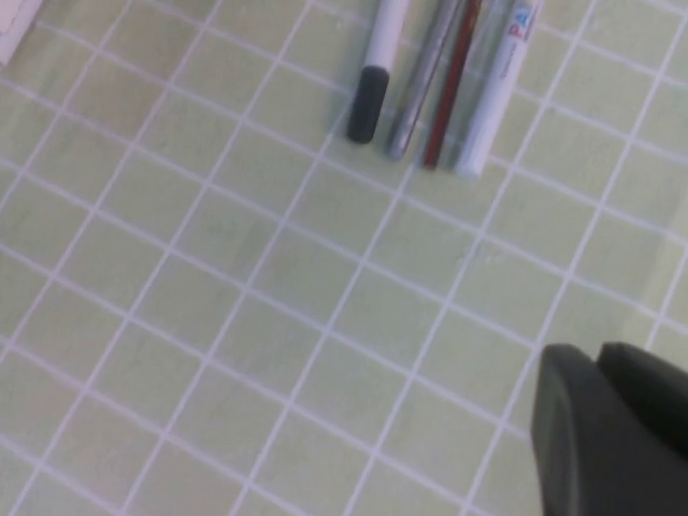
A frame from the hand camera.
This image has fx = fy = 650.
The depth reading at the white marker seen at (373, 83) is 13.7 inches.
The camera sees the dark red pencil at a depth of 13.9 inches.
